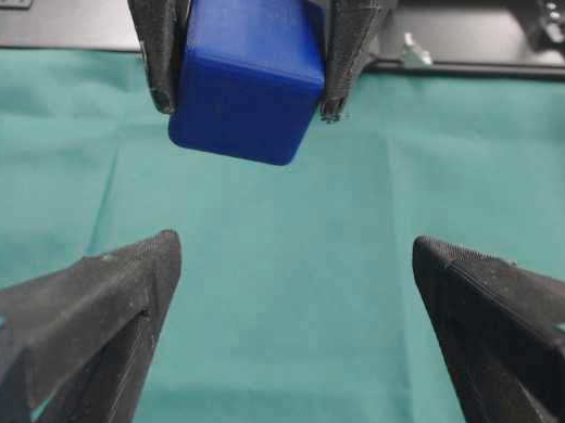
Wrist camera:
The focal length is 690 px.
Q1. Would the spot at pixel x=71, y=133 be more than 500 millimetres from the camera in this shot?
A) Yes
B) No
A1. A

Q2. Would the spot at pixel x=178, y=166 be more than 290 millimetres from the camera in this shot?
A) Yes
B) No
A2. A

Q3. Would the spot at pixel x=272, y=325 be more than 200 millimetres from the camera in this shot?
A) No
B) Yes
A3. B

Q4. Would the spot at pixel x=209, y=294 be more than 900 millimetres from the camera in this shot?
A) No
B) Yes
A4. A

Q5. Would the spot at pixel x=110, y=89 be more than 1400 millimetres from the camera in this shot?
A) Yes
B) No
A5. B

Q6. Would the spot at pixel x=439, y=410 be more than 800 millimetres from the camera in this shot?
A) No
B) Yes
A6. A

